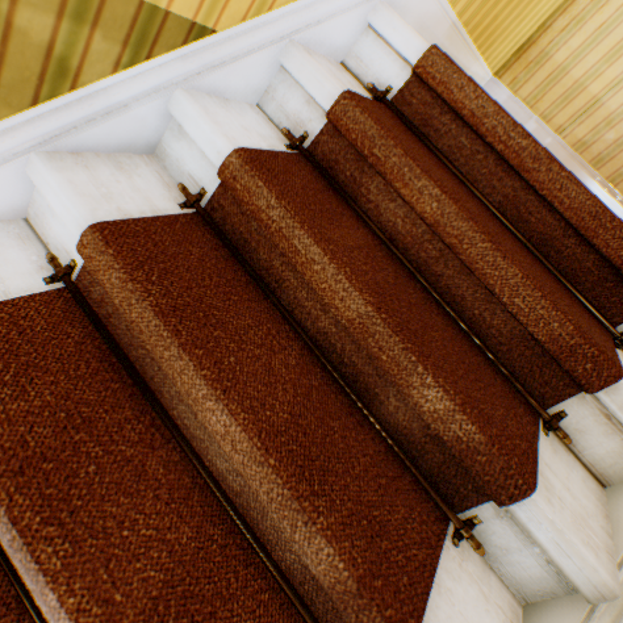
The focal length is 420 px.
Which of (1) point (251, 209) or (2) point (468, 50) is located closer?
(1) point (251, 209)

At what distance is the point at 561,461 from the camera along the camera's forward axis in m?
1.19

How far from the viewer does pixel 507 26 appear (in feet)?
8.50

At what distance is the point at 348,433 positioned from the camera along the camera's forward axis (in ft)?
3.45

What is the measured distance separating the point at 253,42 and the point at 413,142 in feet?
1.93

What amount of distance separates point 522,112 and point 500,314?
264 centimetres

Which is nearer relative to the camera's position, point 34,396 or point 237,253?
point 34,396

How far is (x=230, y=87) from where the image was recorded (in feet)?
4.14

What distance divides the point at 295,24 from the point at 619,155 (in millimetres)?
2805

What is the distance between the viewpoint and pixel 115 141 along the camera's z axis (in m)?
1.11

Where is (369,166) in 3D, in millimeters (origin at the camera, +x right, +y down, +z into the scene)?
(174, -448, 1300)

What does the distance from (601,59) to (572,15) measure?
360mm

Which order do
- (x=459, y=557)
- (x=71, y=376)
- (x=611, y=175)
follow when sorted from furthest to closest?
(x=611, y=175), (x=459, y=557), (x=71, y=376)

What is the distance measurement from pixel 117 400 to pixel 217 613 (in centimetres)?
49

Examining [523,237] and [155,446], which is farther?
[523,237]

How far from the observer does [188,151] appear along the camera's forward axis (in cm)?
120

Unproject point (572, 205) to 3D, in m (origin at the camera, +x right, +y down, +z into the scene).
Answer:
(0.79, -0.33, 1.35)

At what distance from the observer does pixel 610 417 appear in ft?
3.97

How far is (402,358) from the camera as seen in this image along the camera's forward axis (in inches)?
39.8

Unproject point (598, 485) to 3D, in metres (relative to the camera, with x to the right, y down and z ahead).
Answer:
(0.79, 0.48, 1.25)

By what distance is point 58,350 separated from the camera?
3.06ft

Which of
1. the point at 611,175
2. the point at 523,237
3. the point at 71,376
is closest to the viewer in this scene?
the point at 71,376

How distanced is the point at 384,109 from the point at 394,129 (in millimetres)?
192
